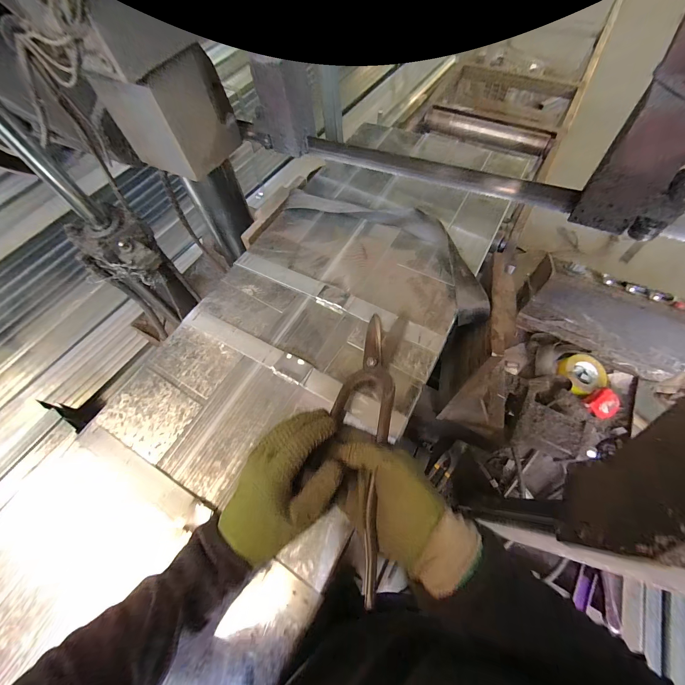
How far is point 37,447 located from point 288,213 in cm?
137.9

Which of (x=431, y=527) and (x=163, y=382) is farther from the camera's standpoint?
(x=163, y=382)

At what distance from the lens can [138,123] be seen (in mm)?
530

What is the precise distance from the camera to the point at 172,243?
1.489 m

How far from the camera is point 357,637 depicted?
30.0cm

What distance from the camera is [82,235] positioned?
55.0 centimetres

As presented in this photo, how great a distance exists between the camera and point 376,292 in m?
0.499

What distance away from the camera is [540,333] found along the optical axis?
1013mm

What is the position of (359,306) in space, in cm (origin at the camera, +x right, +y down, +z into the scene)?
(2.7, -5.8, 48.4)

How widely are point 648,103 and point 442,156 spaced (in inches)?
14.94

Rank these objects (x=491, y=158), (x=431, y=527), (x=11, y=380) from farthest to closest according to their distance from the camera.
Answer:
(x=11, y=380) → (x=491, y=158) → (x=431, y=527)

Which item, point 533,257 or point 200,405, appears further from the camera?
point 533,257

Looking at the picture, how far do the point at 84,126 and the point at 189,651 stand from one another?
81.5 cm

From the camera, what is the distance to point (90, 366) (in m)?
1.457

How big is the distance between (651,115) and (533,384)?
819 millimetres

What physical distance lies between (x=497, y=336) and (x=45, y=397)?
6.130 ft

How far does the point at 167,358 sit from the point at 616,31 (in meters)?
2.782

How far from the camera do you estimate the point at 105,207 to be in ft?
1.783

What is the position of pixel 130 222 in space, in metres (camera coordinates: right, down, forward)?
(-0.380, -0.215, 0.531)

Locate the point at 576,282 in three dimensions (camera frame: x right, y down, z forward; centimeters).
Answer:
(64.6, -16.5, 81.9)

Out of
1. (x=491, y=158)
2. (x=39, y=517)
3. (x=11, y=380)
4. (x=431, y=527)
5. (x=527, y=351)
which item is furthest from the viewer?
(x=11, y=380)

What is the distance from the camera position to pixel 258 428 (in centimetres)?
41.2

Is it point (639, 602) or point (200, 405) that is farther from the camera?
point (639, 602)
